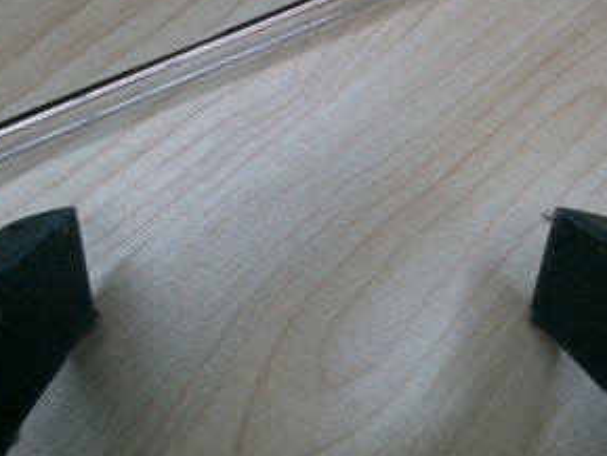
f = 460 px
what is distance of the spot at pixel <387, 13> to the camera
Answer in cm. 16.4
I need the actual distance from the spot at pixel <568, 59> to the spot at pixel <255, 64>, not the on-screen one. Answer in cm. 10.8
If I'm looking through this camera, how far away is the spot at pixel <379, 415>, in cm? 11.5
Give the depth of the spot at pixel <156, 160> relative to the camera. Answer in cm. 13.6
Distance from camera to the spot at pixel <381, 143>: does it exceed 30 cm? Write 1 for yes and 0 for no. 0
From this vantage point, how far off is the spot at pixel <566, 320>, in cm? 9.1
